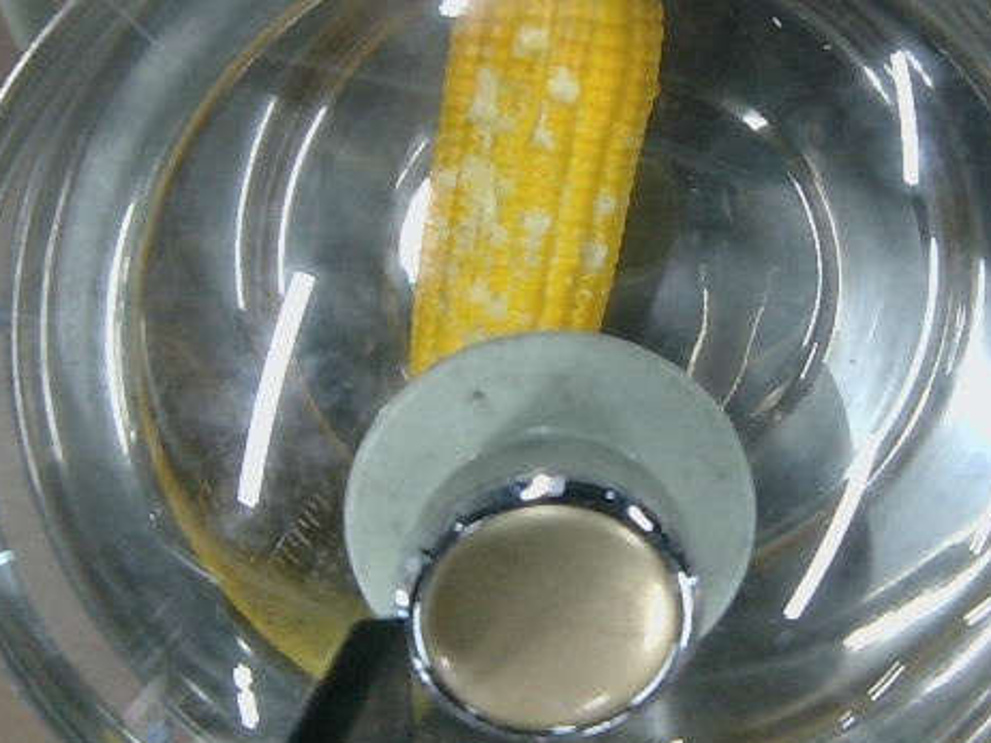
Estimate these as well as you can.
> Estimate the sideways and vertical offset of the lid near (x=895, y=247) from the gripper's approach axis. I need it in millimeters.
Move 58 mm right and 53 mm up.
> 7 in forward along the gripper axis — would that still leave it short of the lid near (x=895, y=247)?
Nope
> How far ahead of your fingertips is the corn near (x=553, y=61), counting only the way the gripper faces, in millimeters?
Something like 75 mm.
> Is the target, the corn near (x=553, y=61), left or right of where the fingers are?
Hmm, left.
